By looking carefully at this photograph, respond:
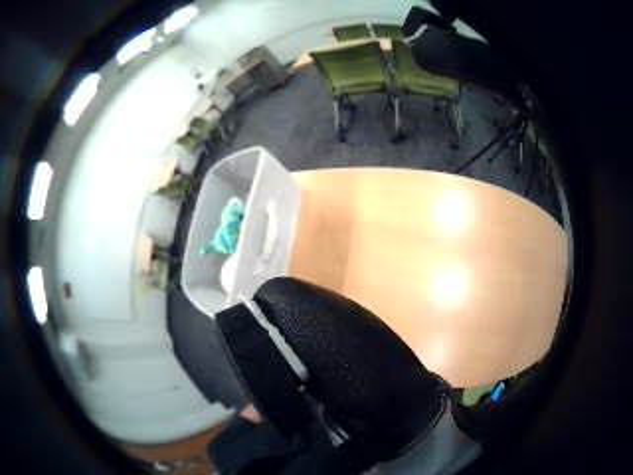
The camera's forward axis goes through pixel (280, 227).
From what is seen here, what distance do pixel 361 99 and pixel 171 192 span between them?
2.638 meters

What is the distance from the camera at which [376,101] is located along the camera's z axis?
108.9 cm

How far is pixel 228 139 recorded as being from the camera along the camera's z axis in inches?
87.52

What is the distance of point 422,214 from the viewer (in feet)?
0.753

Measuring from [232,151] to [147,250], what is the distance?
1.750 metres

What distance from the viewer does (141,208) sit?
1.772m

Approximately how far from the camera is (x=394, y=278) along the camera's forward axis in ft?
0.777

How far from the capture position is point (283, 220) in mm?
339

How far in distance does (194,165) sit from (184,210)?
2.939ft

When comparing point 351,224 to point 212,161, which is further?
point 212,161

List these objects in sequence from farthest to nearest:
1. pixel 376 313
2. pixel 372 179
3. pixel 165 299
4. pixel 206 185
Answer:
pixel 165 299 > pixel 206 185 > pixel 372 179 > pixel 376 313

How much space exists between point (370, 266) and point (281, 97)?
2678 millimetres

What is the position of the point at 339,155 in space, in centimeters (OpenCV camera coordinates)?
(47.8, -59.9, 115.4)

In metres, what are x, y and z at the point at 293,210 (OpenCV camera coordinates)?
(0.030, -0.041, 0.369)

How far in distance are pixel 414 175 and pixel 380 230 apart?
0.478ft

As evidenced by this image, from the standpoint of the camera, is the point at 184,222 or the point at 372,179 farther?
the point at 184,222

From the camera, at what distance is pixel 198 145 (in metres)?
2.243

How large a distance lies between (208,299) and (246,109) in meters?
3.164

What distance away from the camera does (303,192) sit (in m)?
0.391

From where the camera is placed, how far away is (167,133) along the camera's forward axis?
1945mm

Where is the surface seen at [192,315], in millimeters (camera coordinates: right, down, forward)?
(-1140, 1140, 1623)

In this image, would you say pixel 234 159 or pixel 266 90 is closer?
pixel 234 159

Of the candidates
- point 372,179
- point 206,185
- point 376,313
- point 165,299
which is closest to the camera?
point 376,313
